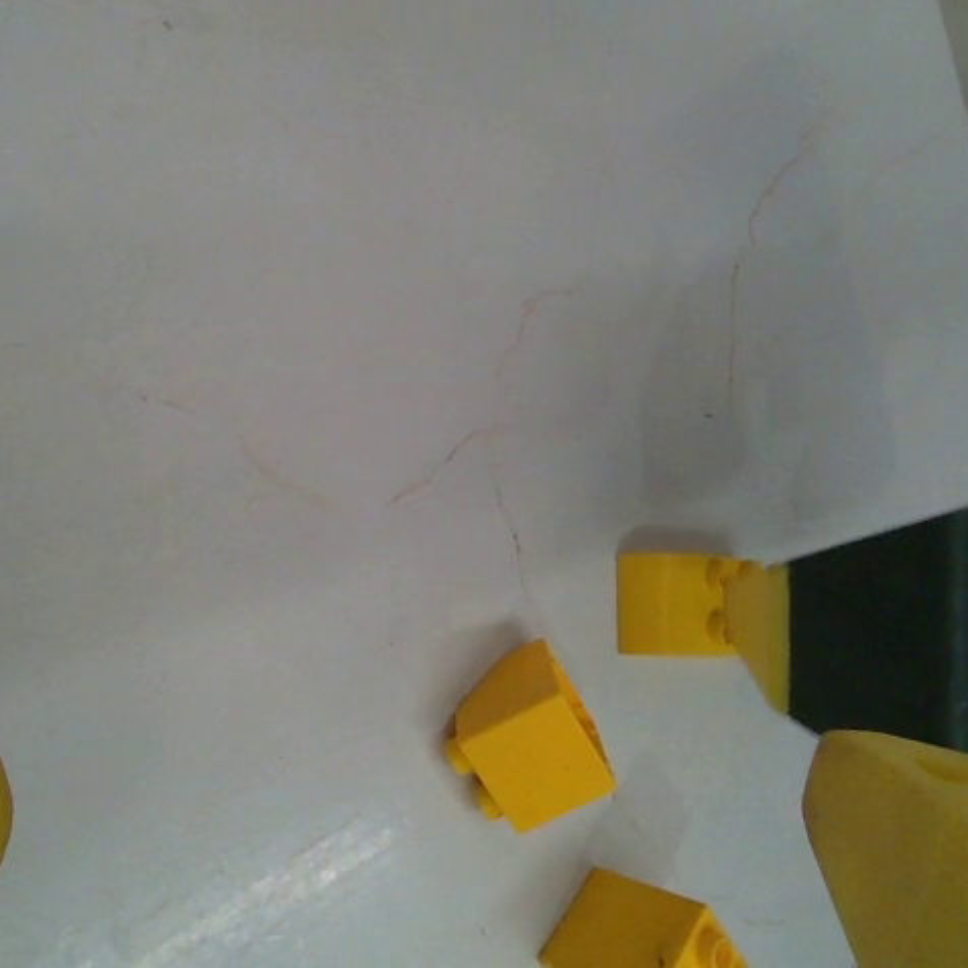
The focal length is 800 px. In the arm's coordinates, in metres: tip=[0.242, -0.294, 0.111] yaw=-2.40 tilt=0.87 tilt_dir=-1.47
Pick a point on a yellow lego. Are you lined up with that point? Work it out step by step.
Yellow lego: at (527, 743)
Where the gripper would land if it went straight down: (148, 719)
Gap right in the picture ≈ 0.087 m
Gap up in the picture ≈ -0.009 m
Picture right, in the arm's axes = (cos(yaw), sin(yaw)) = (cos(-2.40), sin(-2.40)) = (-0.737, -0.675)
Picture up, in the arm's axes = (-sin(yaw), cos(yaw)) = (0.675, -0.737)
Move = gap right * picture right + gap up * picture up = 0.087 * (-0.737, -0.675) + (-0.009) * (0.675, -0.737) = (-0.070, -0.052) m
New position = tip + move = (0.242, -0.294) + (-0.070, -0.052) = (0.172, -0.346) m
Distance to move = sqrt((-0.070)^2 + (-0.052)^2) = 0.087 m
Lined up (within 0.02 m)? 0.087 >= 0.02, so no
